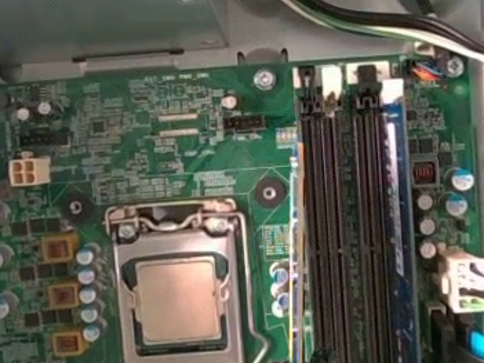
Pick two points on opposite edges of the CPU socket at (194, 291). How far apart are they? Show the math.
Actual span ~ 4.7 cm
Edge pixels: (118, 298), (241, 288)
Span in pixels = sqrt((241 - 118)**2 + (298 - 288)**2) = 123 px
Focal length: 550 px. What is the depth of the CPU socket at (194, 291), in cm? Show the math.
Distance = focal length * actual span / span in pixels = 550 * 4.7 / 123 = 21.0 cm
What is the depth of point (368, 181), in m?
0.204
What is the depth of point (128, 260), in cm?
20.8
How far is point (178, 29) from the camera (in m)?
0.181
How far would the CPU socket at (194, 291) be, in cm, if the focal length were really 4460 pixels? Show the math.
Distance = focal length * actual span / span in pixels = 4460 * 4.7 / 123 = 170.4 cm
